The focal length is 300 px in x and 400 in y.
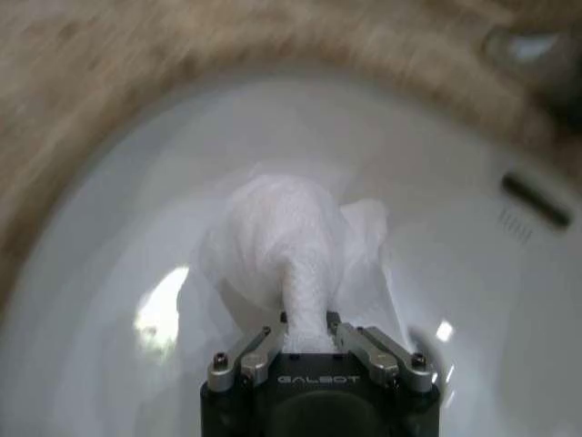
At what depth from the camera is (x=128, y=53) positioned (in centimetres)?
18.5

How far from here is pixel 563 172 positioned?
0.209m

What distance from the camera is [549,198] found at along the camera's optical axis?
221mm

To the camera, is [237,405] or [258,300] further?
[258,300]

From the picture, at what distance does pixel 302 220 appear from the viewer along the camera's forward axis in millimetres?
195

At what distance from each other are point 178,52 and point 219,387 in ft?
0.526

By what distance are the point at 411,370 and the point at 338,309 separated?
88 mm

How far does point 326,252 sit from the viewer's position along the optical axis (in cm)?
19.1

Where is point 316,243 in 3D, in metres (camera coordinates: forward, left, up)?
(0.188, -0.014, -0.009)

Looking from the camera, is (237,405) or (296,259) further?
(296,259)

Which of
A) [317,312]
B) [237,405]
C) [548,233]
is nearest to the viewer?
[237,405]

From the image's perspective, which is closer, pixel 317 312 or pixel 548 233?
pixel 317 312

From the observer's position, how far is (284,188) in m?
0.206

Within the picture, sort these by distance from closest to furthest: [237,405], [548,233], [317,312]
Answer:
[237,405], [317,312], [548,233]

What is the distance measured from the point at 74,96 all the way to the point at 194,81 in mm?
71

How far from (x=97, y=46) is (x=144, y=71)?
0.027 metres

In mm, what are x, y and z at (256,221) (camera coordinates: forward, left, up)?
(202, 25, 1)

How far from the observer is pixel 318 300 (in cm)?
17.1

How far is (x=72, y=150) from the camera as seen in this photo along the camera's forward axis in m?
0.171

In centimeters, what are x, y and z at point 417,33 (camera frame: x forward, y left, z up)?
(22.7, -9.7, 11.1)

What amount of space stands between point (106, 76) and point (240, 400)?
0.164 m

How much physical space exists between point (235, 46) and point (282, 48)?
3.3 cm

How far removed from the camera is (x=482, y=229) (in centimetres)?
25.3
